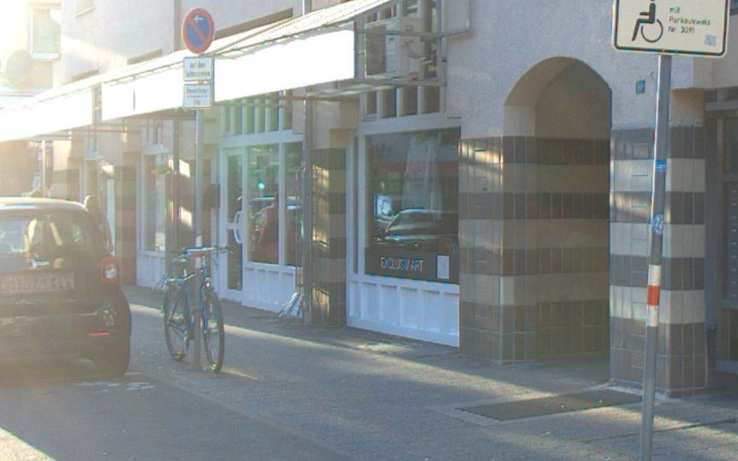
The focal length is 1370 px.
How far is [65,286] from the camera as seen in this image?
12.2 m

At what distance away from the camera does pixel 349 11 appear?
569 inches

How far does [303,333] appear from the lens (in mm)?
16187

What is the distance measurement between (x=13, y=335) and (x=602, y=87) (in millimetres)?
5924

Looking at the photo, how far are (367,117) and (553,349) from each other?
4080mm

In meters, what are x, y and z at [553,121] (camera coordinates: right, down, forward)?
(1.79, -1.01, 13.24)

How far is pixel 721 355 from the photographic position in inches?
475

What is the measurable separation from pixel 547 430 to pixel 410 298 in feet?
18.9

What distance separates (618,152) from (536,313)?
7.39 ft

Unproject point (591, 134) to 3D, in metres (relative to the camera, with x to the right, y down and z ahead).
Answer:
(2.20, -0.90, 13.42)

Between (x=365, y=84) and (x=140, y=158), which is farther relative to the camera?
(x=140, y=158)

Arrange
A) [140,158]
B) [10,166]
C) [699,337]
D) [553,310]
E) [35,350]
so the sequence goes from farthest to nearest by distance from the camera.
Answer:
[10,166] > [140,158] > [553,310] > [35,350] > [699,337]

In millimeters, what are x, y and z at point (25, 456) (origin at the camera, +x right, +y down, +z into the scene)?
(-2188, 1376, 9034)

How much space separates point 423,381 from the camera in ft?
39.0

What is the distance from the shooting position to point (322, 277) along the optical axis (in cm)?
1656

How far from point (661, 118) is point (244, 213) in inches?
389

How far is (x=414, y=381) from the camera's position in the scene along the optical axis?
11989 millimetres

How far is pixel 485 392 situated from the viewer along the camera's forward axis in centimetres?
1125

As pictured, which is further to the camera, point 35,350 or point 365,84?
point 365,84

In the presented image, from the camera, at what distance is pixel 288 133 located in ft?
59.6

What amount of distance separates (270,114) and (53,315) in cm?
704

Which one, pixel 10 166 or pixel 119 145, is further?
pixel 10 166

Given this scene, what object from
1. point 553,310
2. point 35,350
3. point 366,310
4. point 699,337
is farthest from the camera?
point 366,310
